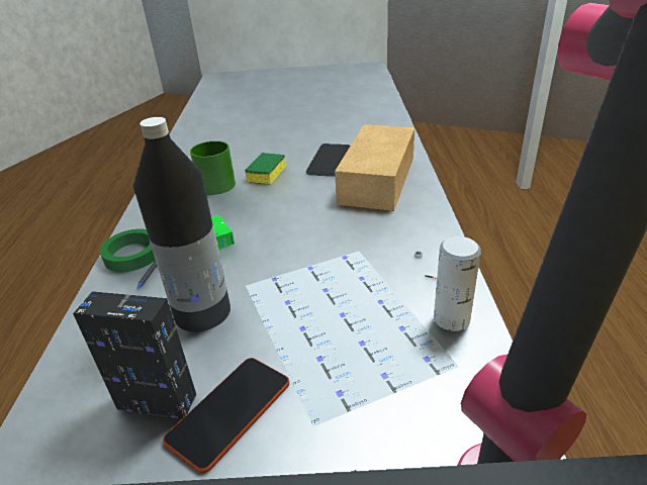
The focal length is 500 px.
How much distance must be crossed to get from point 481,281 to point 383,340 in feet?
0.680

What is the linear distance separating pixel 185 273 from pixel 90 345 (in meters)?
0.157

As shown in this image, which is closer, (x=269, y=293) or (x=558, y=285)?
(x=558, y=285)

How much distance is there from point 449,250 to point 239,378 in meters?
0.324

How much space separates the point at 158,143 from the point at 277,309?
310 mm

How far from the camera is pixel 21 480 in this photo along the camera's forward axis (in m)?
0.571

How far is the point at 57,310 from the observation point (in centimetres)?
208.3

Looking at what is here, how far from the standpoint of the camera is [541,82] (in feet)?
7.723

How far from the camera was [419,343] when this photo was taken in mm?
708

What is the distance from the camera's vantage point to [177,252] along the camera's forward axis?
0.668 metres

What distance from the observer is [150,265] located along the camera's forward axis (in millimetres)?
898

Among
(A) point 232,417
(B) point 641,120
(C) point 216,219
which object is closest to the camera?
(B) point 641,120

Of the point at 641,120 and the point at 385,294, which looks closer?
the point at 641,120

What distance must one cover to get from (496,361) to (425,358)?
0.797ft

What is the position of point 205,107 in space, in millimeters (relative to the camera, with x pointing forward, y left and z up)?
(1570, 367, 421)

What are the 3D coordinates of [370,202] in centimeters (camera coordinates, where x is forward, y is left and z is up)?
(100.6, -9.4, 8.0)

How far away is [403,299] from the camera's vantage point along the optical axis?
0.785m

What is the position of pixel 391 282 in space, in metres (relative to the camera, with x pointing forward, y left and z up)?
(0.821, -0.111, -0.065)

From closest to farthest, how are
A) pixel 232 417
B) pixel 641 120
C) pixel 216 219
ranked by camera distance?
pixel 641 120
pixel 232 417
pixel 216 219

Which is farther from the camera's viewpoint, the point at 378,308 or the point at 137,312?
the point at 378,308

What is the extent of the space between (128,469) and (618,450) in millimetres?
1410

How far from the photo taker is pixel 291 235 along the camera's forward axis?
95.0 centimetres

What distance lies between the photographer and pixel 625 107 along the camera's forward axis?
30.4 centimetres
